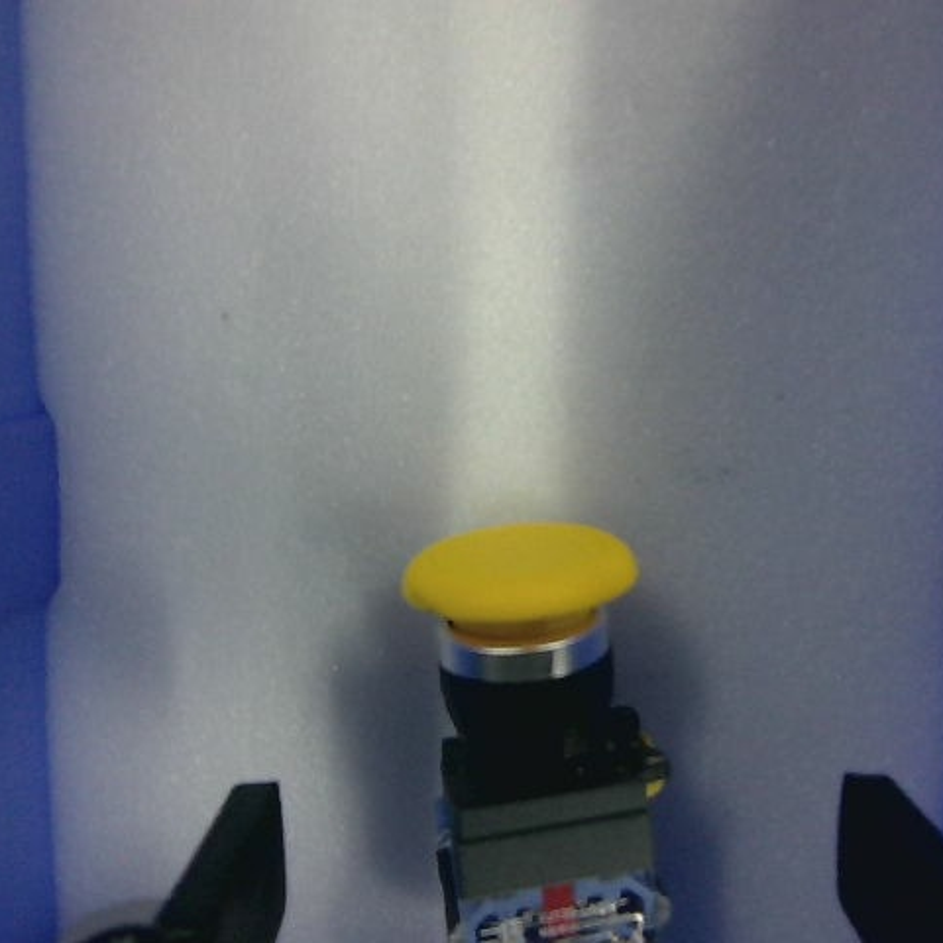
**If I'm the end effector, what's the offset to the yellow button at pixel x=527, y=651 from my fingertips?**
Should be 6 mm left, 32 mm up and 16 mm back.

